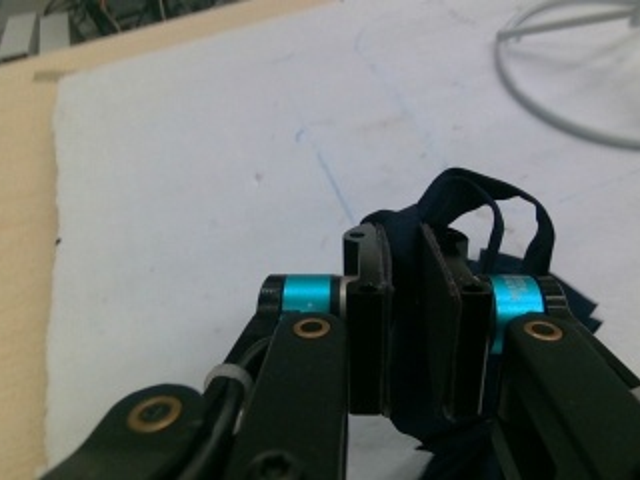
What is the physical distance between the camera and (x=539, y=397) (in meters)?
0.058

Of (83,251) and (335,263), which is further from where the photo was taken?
(83,251)

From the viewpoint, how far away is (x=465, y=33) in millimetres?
264

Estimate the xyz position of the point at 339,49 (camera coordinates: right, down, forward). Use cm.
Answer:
(1.2, -12.0, 27.1)

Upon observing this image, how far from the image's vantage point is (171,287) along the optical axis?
0.194 metres

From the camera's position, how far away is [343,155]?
222mm

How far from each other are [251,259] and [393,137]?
0.317ft

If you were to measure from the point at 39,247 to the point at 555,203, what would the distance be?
0.850ft

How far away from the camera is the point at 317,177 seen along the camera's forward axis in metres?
0.216

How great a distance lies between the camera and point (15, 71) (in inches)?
13.15

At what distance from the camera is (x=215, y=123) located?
0.248 meters

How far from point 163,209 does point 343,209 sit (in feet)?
0.288

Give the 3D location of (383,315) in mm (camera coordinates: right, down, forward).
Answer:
(12, 14, 81)

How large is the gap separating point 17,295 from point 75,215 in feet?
0.157

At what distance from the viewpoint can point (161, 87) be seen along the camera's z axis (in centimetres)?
27.2

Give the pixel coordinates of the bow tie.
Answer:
[457,191]

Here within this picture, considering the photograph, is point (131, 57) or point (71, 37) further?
point (71, 37)

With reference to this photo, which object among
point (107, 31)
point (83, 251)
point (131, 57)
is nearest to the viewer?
point (83, 251)
